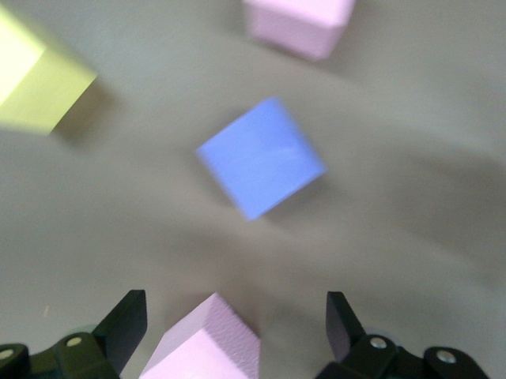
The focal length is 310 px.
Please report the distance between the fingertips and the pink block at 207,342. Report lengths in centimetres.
approx 7 cm
